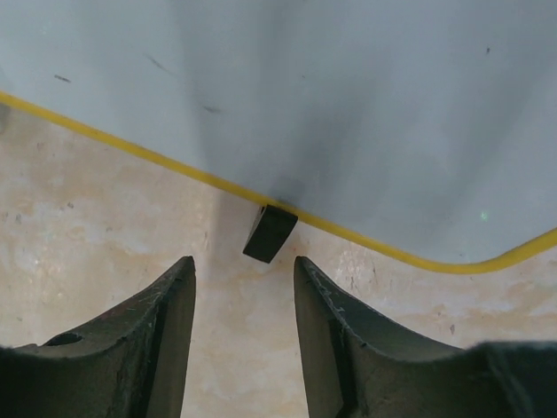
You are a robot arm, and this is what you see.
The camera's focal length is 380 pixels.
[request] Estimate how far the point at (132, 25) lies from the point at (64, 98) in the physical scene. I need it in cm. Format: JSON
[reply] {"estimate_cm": 5.2}
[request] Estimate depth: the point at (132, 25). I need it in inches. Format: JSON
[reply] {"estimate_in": 4.1}
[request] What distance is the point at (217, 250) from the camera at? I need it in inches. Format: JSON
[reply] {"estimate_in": 7.4}
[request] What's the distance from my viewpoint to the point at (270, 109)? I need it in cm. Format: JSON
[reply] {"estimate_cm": 11.4}
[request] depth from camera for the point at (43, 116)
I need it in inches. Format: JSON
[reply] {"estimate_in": 5.9}
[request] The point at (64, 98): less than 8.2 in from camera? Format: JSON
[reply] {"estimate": true}
